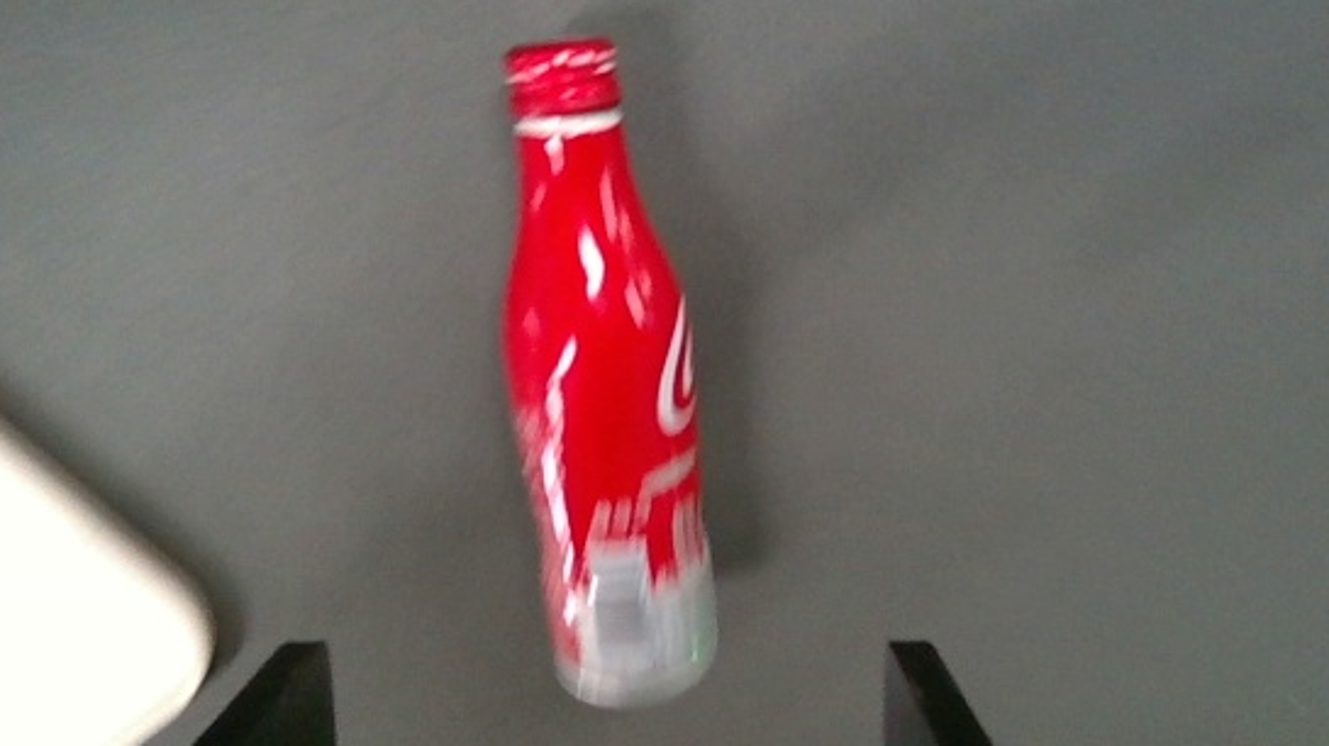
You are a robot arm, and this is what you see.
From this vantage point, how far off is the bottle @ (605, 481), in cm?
24.7 cm
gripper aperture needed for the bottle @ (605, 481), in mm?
49 mm
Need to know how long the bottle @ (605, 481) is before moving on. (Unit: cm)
18.5 cm
